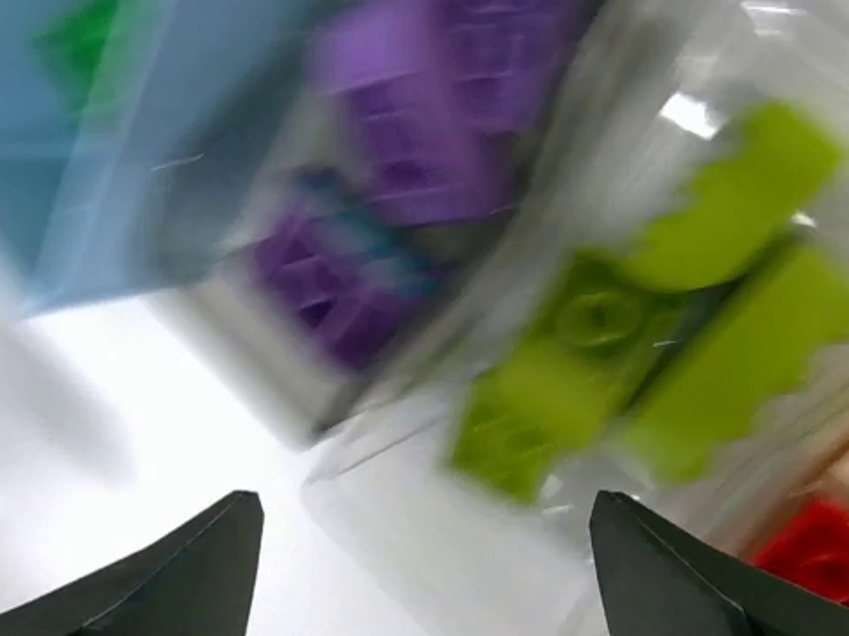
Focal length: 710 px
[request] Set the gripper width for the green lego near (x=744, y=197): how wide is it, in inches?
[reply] 0.9in.
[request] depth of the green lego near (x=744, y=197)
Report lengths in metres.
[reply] 0.151m.
